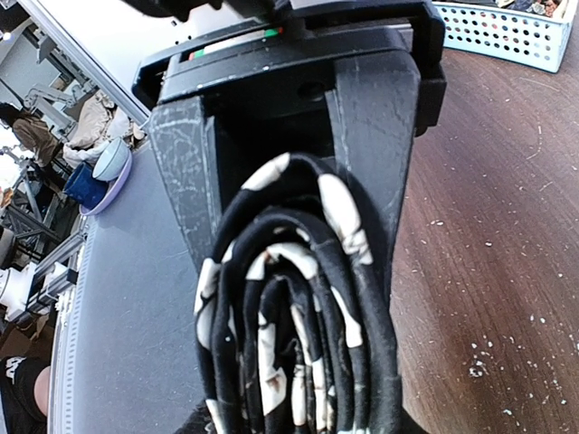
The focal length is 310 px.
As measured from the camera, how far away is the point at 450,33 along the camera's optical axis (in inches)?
13.96

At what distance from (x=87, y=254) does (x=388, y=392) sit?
2.263 feet

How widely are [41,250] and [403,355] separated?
13.482ft

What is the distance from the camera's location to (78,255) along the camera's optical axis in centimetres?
57.6

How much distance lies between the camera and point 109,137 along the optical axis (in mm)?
697

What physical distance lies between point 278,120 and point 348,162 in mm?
30

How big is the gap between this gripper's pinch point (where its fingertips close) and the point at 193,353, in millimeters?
265

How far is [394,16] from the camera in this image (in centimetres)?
7.4

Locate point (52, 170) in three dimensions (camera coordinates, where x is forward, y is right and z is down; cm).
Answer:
(283.7, -286.1, -52.7)

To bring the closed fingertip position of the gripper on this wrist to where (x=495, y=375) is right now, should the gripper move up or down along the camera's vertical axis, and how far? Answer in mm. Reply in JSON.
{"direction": "down", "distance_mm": 66}

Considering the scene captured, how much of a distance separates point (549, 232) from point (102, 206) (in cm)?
75.7

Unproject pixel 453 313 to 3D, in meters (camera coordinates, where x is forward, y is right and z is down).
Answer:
(0.218, 0.129, 0.080)

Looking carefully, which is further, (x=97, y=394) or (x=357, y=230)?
(x=97, y=394)

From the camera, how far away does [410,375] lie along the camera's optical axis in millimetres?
207

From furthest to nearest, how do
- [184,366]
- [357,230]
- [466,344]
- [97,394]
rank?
1. [97,394]
2. [184,366]
3. [466,344]
4. [357,230]

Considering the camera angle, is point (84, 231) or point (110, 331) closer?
point (110, 331)

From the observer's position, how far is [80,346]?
0.415 metres

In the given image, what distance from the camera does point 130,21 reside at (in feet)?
1.631

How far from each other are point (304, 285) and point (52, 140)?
392.2cm

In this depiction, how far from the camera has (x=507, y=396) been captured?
0.161 metres

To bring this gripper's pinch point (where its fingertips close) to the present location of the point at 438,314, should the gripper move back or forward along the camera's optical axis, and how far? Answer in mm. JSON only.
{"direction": "forward", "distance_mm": 131}

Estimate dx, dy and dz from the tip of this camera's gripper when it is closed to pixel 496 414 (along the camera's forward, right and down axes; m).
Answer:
(0.066, 0.147, 0.092)

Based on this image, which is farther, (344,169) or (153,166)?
(153,166)

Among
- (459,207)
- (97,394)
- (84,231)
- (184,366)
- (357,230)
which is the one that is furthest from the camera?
(84,231)

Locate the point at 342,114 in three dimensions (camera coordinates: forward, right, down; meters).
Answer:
(0.068, 0.011, -0.023)

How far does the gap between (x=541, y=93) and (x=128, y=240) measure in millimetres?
669

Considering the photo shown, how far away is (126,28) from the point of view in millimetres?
505
